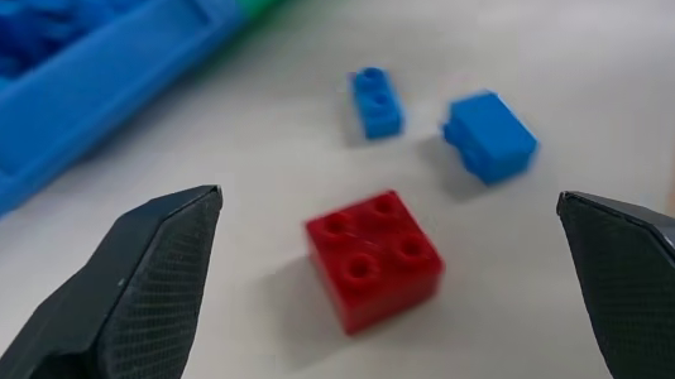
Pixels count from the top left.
**Question:** The blue block near [496, 144] and the red block near [379, 267]: which of them is farther from the lens?
**Answer:** the blue block

**Question:** How wide is the red block near [379, 267], so I know how far to open the claw in millimetres?
**Answer:** 32mm

**Question:** Find the true width of the blue block near [496, 144]. Use millimetres.
**Answer:** 36mm

